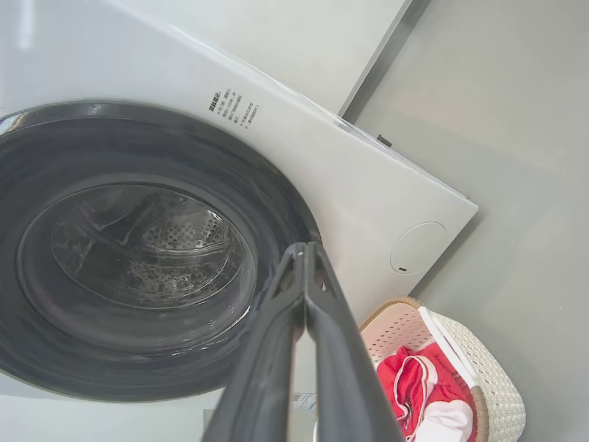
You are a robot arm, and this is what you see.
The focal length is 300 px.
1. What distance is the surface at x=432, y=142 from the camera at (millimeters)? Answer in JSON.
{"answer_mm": 692}
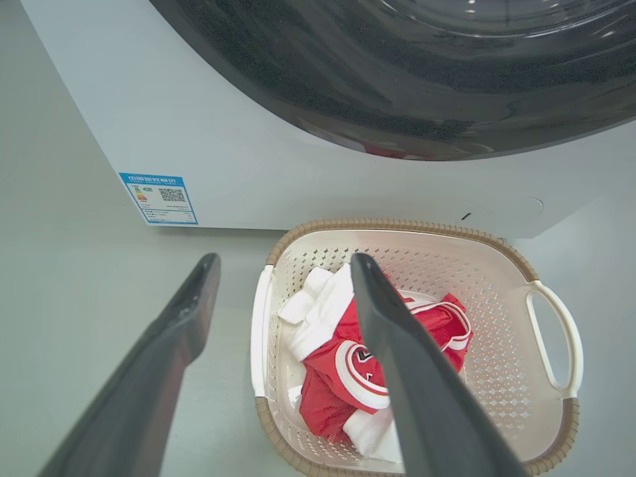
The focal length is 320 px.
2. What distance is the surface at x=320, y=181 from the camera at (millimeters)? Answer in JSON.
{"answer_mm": 361}
